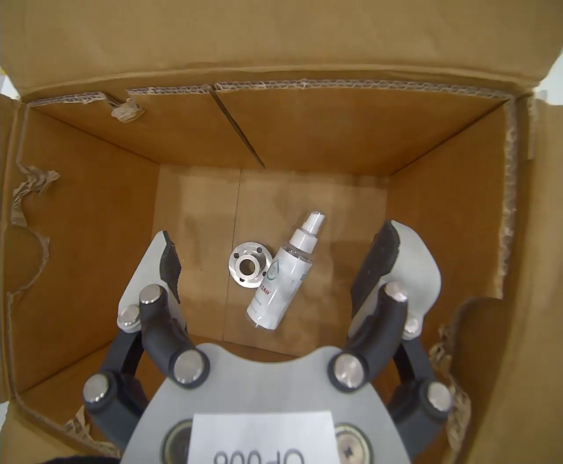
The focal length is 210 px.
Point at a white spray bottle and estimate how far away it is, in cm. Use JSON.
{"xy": [283, 273], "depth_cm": 20.9}
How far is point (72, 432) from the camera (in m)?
0.127
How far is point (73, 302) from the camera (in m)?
0.194
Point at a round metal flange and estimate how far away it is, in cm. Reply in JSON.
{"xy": [248, 265], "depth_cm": 25.1}
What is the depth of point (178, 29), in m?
0.099
